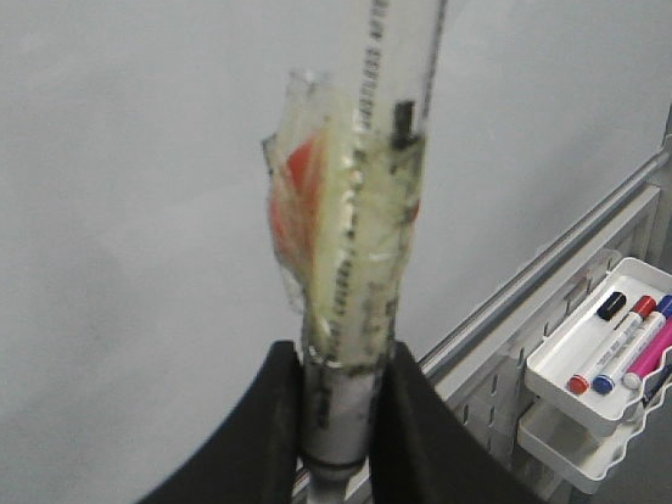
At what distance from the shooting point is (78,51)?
16.7cm

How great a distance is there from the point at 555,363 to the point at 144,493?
16.08 inches

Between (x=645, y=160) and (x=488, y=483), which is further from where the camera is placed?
(x=645, y=160)

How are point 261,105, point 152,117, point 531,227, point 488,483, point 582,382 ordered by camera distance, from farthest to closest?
1. point 582,382
2. point 531,227
3. point 261,105
4. point 152,117
5. point 488,483

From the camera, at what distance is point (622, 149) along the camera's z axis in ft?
1.639

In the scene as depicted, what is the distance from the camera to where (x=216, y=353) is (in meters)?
0.253

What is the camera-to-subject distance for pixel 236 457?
7.6 cm

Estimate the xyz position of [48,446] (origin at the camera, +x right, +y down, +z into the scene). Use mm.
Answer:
(-99, 66, 214)

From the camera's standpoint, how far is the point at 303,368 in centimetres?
10.6

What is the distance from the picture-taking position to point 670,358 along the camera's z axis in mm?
554

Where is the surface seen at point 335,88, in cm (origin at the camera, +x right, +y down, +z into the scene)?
(0.0, -2.4, 8.6)

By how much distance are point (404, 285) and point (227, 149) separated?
15.6cm

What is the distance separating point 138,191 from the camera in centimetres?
19.8

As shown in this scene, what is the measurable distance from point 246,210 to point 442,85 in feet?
0.402

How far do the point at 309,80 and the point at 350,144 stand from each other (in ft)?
0.050

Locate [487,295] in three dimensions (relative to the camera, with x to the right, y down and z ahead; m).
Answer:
(0.106, 0.030, 0.421)

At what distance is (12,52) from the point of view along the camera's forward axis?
0.156 meters

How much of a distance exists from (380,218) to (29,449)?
0.177m

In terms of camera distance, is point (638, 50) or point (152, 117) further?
point (638, 50)

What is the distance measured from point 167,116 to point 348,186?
4.90 inches

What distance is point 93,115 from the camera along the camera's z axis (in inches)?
6.97

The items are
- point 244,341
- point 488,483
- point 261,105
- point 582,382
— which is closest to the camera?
point 488,483

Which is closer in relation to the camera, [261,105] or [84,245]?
[84,245]
